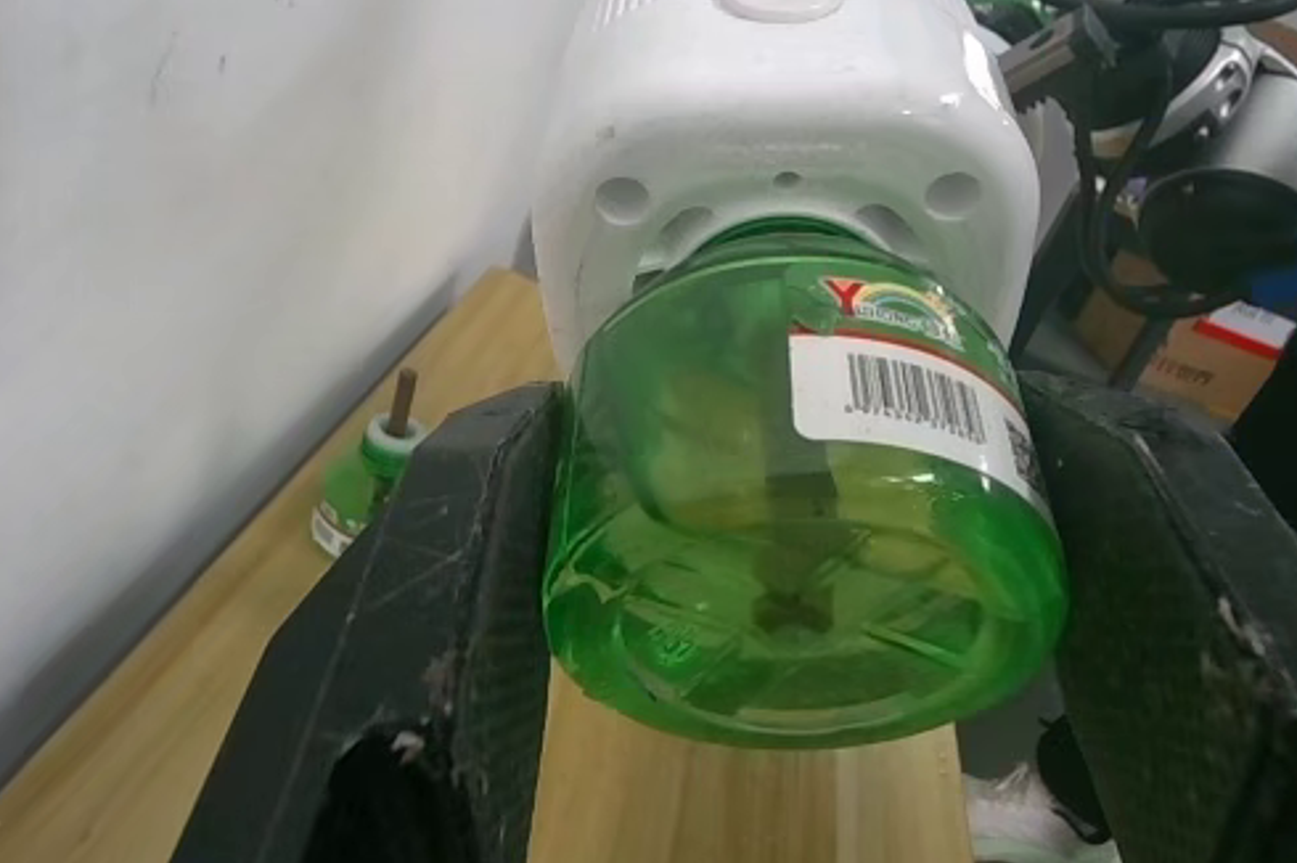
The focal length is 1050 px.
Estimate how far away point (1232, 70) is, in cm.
32.4
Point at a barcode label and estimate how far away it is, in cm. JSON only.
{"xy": [856, 387], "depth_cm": 7.5}
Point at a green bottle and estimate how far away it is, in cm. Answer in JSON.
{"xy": [803, 551], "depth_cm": 7.3}
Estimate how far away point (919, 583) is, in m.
0.075
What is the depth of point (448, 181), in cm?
54.7
